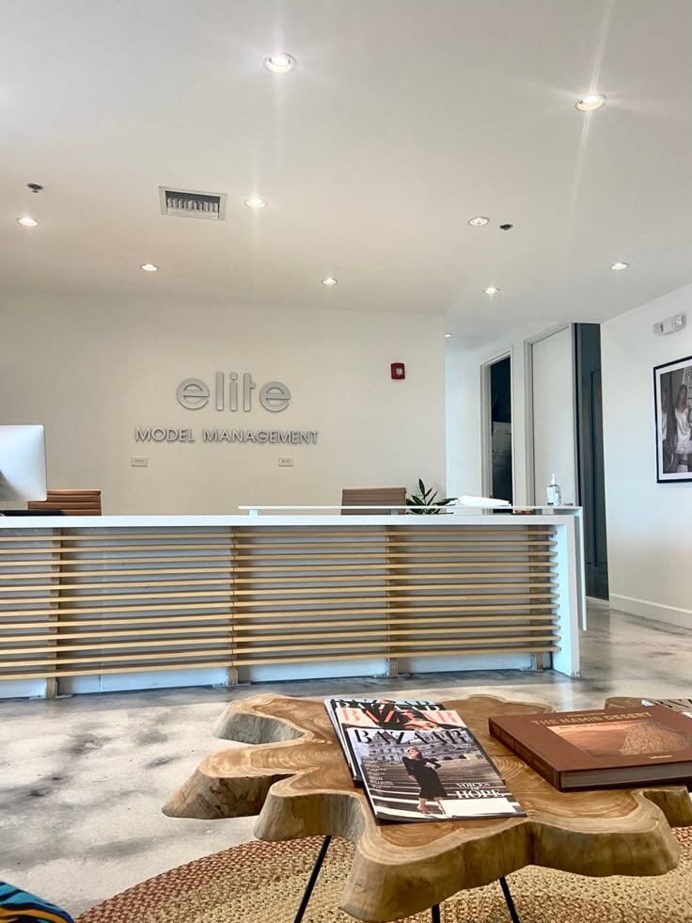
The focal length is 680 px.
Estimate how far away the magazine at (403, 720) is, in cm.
139.0
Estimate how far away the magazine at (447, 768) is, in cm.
108.5
